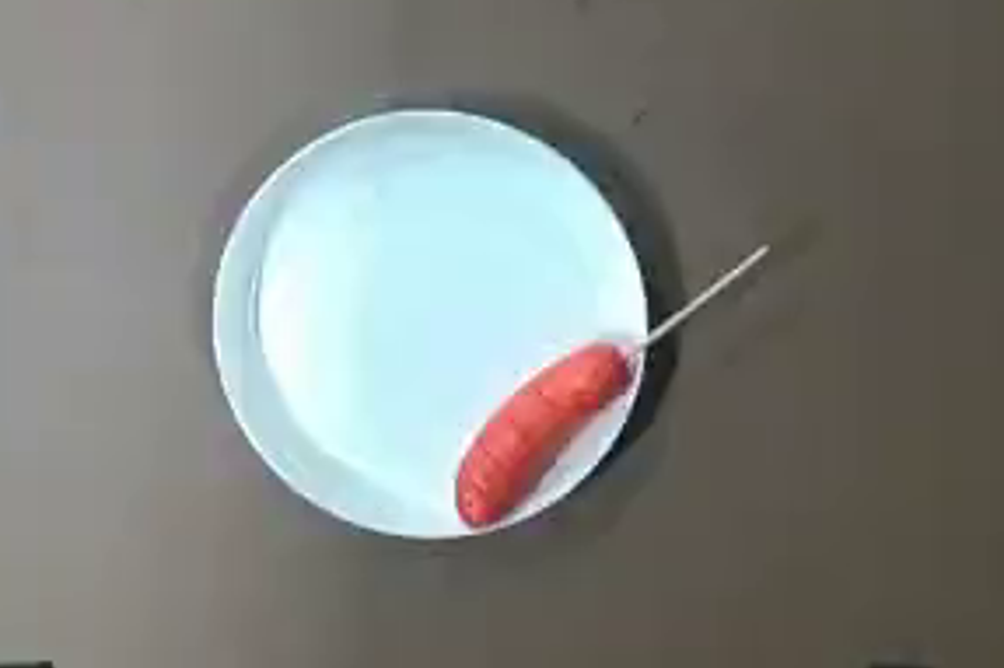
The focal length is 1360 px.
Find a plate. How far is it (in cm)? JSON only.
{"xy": [383, 306], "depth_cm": 58.7}
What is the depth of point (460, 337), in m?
0.588
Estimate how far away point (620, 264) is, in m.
0.579
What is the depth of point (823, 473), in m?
0.594
